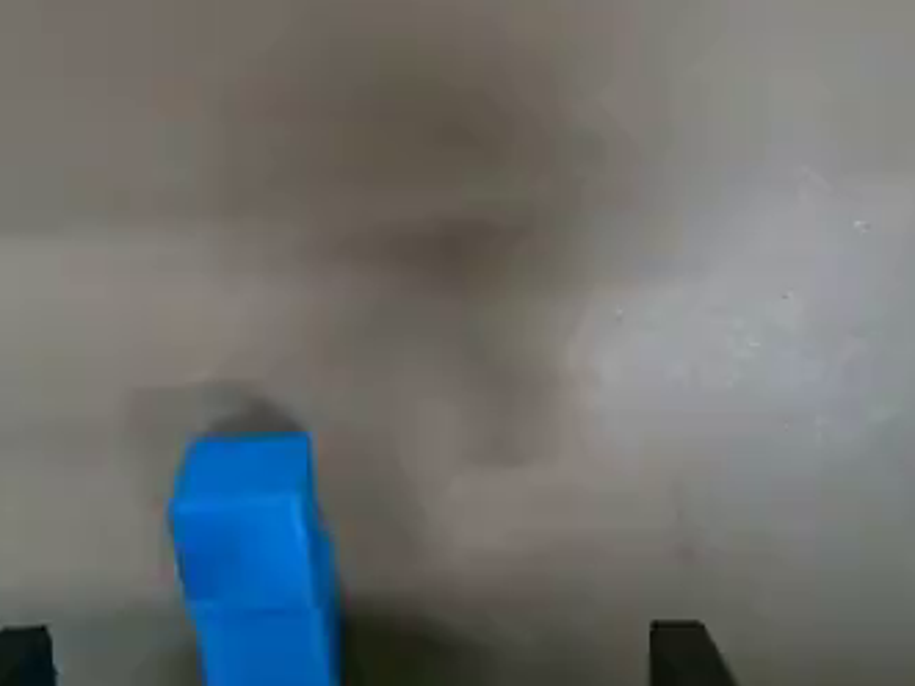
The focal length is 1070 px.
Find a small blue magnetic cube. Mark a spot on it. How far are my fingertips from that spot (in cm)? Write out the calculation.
Where the fingertips would meet: pixel (362, 634), depth ≈ 15.6 cm
Small blue magnetic cube: pixel (247, 532), depth ≈ 14.8 cm
Forward = object depth − fingertip depth = 14.8 − 15.6 = -0.8 cm
Right of the fingertips ≈ -1.6 cm
Down from the fingertips ≈ -1.7 cm
Total distance = √(forward² + right² + down²) = √((-0.8)² + (-1.6)² + (-1.7)²) = 2.5 cm
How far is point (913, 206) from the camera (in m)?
0.162
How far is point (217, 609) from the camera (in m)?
0.153
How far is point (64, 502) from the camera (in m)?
0.172
